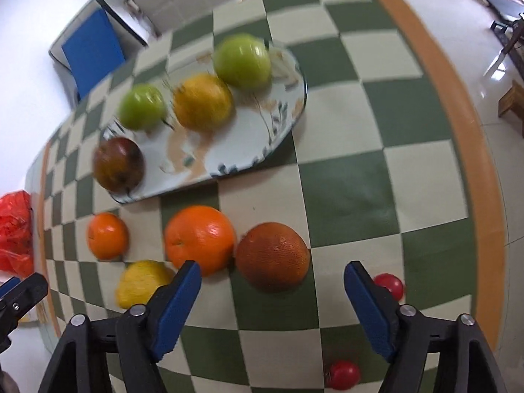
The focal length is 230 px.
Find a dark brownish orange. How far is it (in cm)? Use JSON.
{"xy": [271, 255], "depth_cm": 15.1}
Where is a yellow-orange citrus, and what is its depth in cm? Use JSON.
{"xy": [202, 101], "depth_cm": 17.9}
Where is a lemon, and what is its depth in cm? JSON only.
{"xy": [142, 281], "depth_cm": 17.8}
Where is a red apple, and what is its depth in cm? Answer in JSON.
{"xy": [118, 163], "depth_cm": 20.0}
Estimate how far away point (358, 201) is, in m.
0.185
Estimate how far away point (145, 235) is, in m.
0.243
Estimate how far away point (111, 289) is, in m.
0.256
